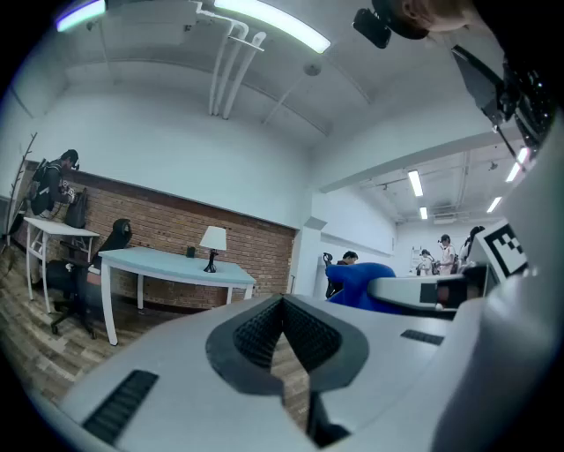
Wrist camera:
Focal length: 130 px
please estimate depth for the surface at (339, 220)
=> Roughly 109.9 in.
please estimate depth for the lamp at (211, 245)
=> Roughly 37.1 in.
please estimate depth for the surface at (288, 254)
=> Roughly 86.9 in.
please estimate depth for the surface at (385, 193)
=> Roughly 136.3 in.
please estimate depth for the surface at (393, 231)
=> Roughly 197.1 in.
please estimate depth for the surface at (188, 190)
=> Roughly 54.3 in.
